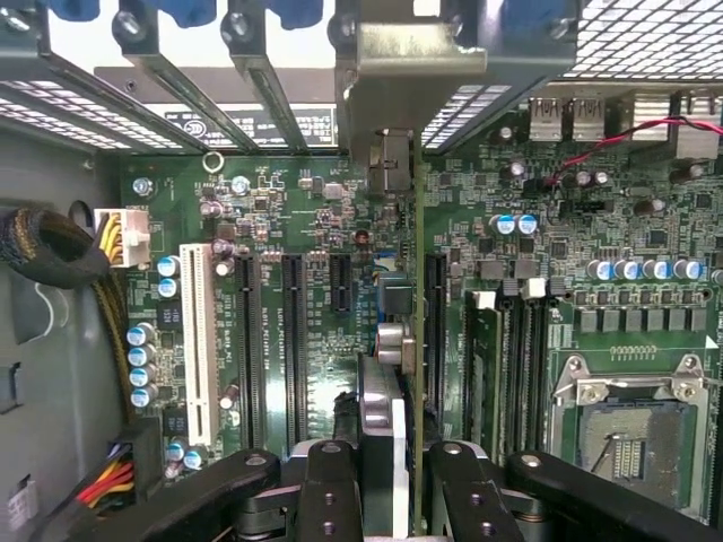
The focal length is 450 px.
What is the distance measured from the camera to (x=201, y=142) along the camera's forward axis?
6.73 inches

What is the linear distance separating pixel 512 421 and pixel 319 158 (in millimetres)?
148

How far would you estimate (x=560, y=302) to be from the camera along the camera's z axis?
0.202 m

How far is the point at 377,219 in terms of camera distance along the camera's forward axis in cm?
19.6

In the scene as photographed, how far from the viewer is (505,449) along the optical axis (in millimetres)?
207

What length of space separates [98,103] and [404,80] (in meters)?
0.081

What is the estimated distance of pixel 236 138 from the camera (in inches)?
6.52

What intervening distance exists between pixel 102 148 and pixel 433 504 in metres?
0.173

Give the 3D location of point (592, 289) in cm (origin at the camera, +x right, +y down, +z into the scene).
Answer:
(10.6, 0.6, 20.2)

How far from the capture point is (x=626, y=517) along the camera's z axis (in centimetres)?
7.9

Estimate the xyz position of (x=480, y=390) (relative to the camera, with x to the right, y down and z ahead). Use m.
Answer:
(0.054, 0.051, 0.200)

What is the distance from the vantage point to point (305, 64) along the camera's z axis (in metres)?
0.095

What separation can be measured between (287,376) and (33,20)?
0.153 meters

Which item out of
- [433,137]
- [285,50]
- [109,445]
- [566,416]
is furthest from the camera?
[566,416]

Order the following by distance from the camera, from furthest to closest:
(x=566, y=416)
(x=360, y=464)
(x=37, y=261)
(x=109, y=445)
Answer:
1. (x=566, y=416)
2. (x=109, y=445)
3. (x=37, y=261)
4. (x=360, y=464)

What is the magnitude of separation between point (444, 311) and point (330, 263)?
54 millimetres

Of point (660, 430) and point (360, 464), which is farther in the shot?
point (660, 430)

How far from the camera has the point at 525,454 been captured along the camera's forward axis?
103mm

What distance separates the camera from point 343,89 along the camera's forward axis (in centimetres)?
11.0

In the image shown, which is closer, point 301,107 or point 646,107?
point 301,107

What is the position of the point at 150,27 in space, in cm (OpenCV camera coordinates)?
(-3.9, -4.6, 8.2)

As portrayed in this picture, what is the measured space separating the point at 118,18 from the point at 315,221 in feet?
0.391

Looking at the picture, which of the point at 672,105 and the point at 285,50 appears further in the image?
the point at 672,105
